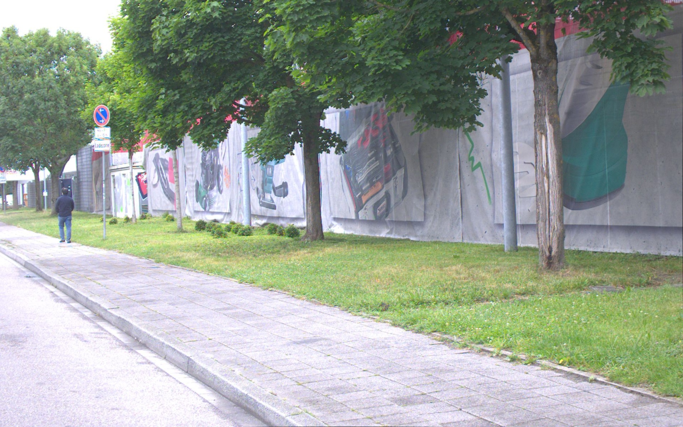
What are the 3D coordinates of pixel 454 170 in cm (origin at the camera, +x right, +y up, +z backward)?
(222, 73, -2345)

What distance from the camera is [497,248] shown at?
2018 cm

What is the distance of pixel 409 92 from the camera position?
15410 millimetres

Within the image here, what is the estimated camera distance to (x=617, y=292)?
1380 cm

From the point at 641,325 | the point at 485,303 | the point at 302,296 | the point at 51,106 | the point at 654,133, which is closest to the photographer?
the point at 641,325

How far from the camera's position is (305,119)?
855 inches

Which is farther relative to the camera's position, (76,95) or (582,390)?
(76,95)

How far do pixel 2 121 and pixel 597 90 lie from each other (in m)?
49.9

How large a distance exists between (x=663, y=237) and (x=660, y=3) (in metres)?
4.32

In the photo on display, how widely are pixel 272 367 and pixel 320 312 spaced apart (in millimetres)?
3655

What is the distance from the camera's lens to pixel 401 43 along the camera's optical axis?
50.8 feet

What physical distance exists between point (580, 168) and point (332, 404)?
11295 millimetres

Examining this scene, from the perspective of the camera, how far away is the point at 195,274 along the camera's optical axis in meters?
20.5

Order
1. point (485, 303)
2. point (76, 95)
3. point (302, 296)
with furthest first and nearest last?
point (76, 95) > point (302, 296) > point (485, 303)

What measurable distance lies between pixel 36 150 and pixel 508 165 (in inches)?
2282

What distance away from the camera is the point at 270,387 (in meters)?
9.20

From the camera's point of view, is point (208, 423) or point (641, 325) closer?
point (208, 423)

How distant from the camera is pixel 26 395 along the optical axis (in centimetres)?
951

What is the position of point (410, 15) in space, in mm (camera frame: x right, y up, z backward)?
(898, 2426, -15362)

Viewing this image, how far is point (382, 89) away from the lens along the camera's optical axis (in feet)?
51.0

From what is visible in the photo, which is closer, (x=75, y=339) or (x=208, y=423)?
(x=208, y=423)

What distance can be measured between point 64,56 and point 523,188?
162ft

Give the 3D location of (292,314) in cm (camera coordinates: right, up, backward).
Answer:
(-53, -118, -1380)
